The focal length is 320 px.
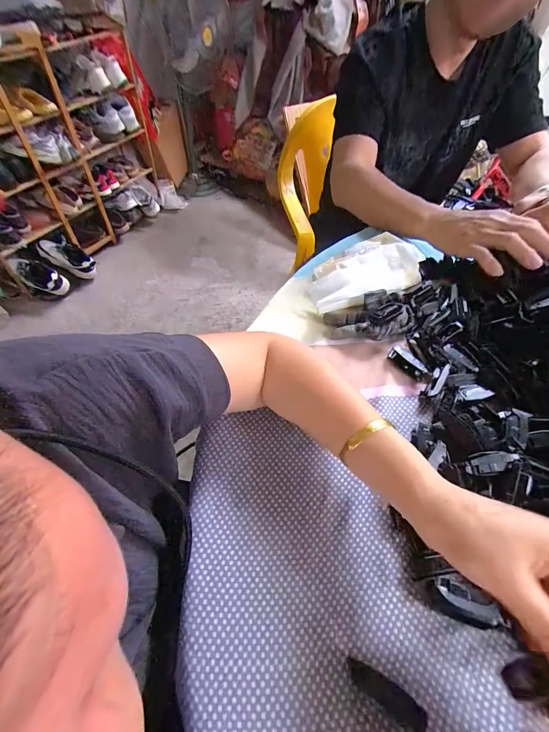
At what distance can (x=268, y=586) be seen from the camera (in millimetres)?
268

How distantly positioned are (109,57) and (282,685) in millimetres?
2974

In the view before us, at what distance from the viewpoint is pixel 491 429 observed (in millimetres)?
340

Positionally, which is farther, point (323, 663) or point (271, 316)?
point (271, 316)

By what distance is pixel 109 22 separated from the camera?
188.1 cm

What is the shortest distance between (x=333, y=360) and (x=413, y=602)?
25.0 cm

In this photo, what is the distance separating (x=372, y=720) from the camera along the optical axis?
22.4cm

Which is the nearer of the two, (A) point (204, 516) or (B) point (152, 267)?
(A) point (204, 516)

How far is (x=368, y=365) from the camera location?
401mm

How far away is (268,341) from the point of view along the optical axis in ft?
1.084

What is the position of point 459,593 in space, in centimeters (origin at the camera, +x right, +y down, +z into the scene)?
(14.7, 18.0, 25.4)

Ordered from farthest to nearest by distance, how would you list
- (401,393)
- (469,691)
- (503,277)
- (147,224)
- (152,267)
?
(147,224) > (152,267) > (503,277) > (401,393) > (469,691)

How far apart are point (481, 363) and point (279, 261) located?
180.6cm

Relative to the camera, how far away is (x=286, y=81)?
7.153 ft

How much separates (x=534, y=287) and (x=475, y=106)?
26.04 inches

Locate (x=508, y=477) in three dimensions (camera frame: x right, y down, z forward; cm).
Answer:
(20.7, 9.9, 28.3)

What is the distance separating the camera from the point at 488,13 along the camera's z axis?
0.696 m

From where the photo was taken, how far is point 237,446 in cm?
33.6

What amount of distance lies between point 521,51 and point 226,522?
1.097 m

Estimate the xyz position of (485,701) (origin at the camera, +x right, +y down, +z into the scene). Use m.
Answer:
(0.151, 0.241, 0.230)

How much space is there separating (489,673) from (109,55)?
302.5 centimetres

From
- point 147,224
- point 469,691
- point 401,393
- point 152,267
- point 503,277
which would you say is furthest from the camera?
point 147,224

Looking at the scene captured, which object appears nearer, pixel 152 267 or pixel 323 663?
pixel 323 663
